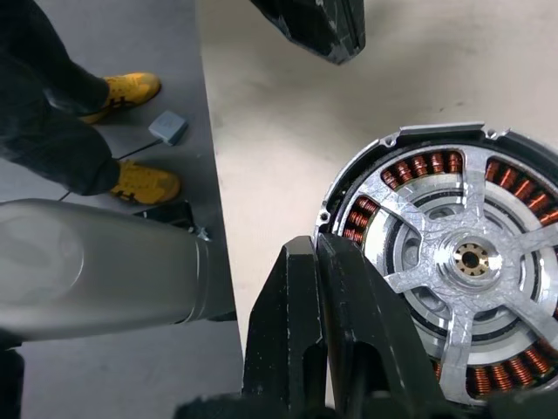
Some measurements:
Width across the small grey block, please. To fit around the small grey block, the fingers should spread 0.078 meters.
